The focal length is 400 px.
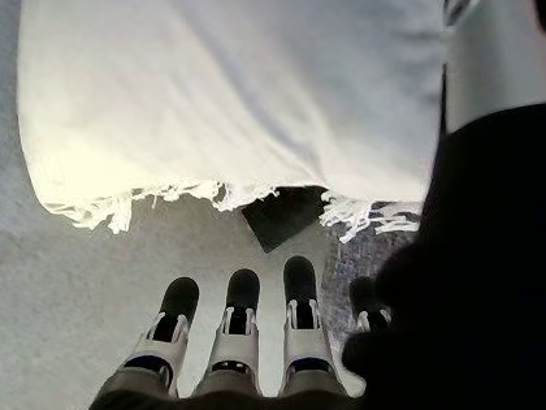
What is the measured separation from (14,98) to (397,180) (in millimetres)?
389

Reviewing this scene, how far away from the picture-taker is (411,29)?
168mm

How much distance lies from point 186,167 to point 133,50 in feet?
0.249

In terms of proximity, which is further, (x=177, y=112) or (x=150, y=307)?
(x=150, y=307)

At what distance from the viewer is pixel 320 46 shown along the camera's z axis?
17.3 centimetres

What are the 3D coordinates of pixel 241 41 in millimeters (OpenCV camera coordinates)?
(-15, -80, 188)

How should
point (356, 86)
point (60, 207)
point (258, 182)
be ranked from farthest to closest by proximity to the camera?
point (60, 207) > point (258, 182) > point (356, 86)

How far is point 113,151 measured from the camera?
277mm

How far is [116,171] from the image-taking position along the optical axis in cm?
28.7

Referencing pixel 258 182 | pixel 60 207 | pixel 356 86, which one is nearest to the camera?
pixel 356 86

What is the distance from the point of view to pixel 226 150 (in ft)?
0.749

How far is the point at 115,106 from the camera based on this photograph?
0.253m

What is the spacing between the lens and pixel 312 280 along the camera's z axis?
6.03 inches

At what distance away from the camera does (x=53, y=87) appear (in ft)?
0.910

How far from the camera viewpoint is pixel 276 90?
0.188 m

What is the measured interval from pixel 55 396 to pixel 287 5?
45.5 centimetres

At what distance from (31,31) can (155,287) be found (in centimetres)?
31.7

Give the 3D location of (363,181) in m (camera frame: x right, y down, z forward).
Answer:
(0.046, -0.012, 0.200)

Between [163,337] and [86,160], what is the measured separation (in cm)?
21.7

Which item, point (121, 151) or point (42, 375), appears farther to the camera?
point (42, 375)

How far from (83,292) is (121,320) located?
5.8 cm

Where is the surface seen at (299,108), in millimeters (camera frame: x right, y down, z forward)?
(13, -46, 187)

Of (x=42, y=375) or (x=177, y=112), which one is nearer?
(x=177, y=112)
